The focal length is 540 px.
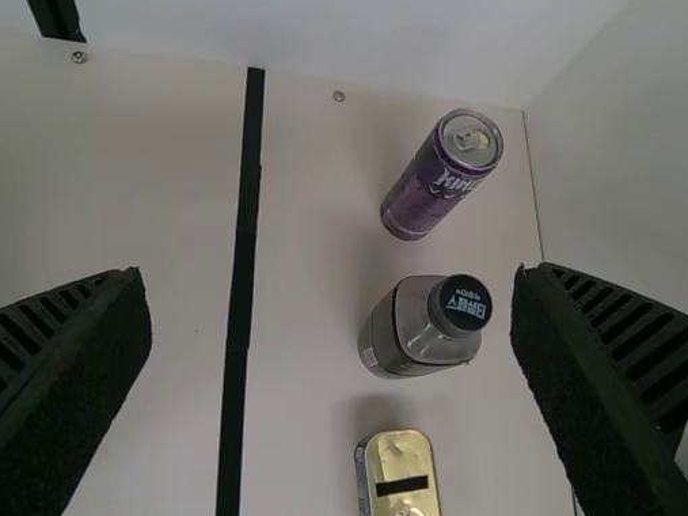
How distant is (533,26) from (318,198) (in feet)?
0.88

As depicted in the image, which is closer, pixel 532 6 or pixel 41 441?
pixel 41 441

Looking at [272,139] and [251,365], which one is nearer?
[251,365]

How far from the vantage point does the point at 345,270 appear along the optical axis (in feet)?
1.67

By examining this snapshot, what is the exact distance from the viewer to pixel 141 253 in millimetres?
471

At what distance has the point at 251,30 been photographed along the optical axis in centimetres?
51.0

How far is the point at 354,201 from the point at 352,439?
0.23 meters

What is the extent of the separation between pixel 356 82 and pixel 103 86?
254 millimetres

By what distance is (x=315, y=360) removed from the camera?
475 millimetres

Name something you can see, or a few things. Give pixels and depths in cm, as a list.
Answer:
- black cap (464, 302): 34.2 cm

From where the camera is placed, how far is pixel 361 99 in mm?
577

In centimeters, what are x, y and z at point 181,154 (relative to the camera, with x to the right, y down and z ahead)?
(-15.4, -9.8, 51.0)

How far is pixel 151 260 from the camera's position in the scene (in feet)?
1.55

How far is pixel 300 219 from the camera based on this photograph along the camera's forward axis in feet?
1.69

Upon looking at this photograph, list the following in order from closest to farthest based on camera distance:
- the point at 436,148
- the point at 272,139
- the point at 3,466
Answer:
the point at 3,466
the point at 436,148
the point at 272,139

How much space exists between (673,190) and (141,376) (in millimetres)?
450

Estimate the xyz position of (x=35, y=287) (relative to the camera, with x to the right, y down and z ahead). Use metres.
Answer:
(-0.251, 0.024, 0.444)

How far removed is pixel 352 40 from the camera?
20.49 inches
